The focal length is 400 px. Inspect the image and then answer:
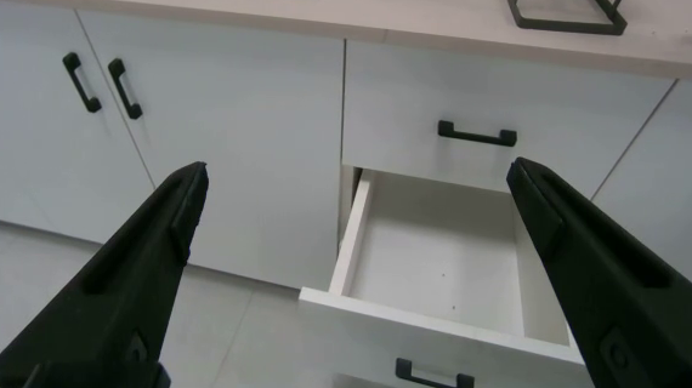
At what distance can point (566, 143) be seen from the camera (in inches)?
20.61

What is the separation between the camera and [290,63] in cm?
52.2

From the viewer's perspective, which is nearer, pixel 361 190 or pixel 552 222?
pixel 552 222

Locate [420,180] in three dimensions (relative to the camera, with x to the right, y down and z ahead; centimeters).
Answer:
(15.7, -3.0, 83.3)

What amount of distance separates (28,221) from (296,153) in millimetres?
851

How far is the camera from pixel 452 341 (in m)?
0.458

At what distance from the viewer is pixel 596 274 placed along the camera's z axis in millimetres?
89

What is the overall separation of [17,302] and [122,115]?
29.03 inches

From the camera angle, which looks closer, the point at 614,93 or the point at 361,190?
the point at 614,93

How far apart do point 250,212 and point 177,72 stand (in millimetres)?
297

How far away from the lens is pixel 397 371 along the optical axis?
0.523 metres

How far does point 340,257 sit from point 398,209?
0.870 ft

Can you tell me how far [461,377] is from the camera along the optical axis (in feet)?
1.675

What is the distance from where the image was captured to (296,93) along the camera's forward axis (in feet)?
1.817

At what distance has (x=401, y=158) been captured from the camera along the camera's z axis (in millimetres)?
597

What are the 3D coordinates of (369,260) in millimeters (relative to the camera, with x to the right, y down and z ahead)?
(43, 120, 716)

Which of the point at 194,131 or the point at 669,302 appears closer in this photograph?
the point at 669,302
